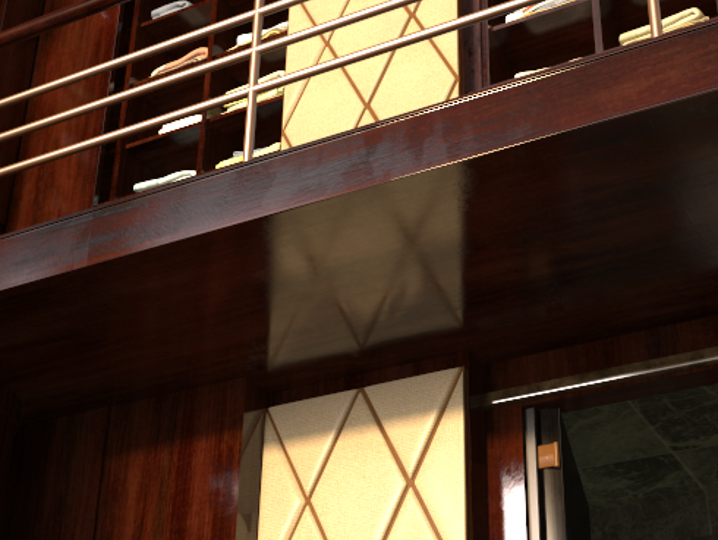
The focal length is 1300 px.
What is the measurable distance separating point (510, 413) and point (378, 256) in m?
0.64

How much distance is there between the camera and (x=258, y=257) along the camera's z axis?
300 cm

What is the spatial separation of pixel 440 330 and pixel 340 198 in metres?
0.64

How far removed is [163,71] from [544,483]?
2295 mm

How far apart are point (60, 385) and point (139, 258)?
76cm

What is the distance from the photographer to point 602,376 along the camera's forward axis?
324 cm

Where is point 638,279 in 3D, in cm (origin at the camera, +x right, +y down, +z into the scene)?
(66, 2, 305)

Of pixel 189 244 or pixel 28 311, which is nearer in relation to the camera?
pixel 189 244

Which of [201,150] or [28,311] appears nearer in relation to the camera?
[28,311]

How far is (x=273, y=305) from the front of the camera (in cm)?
320

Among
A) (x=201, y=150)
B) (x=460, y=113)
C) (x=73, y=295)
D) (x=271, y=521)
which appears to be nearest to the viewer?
(x=460, y=113)

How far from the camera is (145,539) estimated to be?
3.44m

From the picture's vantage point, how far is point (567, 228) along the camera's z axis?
286cm

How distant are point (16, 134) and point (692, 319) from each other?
1.82m

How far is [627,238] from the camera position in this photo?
2.89 m

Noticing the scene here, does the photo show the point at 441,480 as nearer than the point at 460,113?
No

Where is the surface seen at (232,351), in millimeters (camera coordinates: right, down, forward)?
(-331, 214, 3416)

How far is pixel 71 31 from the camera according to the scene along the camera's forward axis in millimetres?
4905

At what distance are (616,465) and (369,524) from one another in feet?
4.46

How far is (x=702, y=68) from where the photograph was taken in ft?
8.12

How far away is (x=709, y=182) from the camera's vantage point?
270 centimetres

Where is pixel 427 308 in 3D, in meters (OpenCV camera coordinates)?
(0.17, 0.10, 3.19)

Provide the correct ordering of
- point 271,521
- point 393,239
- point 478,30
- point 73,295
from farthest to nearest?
point 478,30 > point 271,521 > point 73,295 > point 393,239
